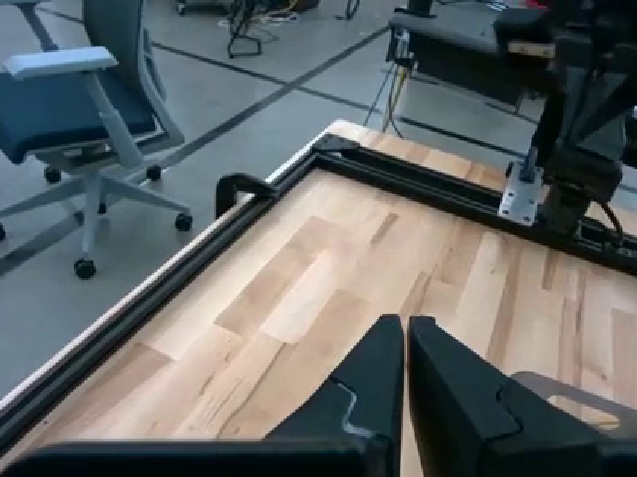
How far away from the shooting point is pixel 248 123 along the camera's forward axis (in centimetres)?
262.8

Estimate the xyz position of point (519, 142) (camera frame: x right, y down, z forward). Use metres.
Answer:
(1.213, -0.582, 2.888)

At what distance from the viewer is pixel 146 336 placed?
0.48 m

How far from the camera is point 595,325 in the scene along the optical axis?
1.783 feet

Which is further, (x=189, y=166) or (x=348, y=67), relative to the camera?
(x=348, y=67)

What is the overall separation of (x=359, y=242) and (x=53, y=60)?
3.429 ft

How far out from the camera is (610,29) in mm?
347

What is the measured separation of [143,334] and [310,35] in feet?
12.44

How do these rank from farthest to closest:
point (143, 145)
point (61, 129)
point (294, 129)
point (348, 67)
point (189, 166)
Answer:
1. point (348, 67)
2. point (294, 129)
3. point (189, 166)
4. point (143, 145)
5. point (61, 129)

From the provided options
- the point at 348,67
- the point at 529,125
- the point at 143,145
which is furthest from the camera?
the point at 348,67

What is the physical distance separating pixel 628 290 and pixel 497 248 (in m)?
0.17

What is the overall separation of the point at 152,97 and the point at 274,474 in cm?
170.0

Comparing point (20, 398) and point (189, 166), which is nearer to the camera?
point (20, 398)

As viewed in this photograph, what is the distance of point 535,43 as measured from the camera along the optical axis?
39.4 centimetres

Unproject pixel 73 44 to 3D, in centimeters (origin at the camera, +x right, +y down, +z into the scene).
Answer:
(-148.0, -117.9, 314.4)

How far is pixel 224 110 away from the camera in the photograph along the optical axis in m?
2.73

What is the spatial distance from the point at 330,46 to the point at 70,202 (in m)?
2.43

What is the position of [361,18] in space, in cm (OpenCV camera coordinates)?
(38.5, -193.7, 436.4)

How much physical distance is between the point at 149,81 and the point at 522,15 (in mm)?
1400

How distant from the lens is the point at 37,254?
5.777 ft

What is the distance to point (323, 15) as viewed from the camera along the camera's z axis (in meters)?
4.30

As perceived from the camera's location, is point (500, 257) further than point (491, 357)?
Yes

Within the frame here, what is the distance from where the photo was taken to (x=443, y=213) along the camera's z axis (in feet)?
2.28
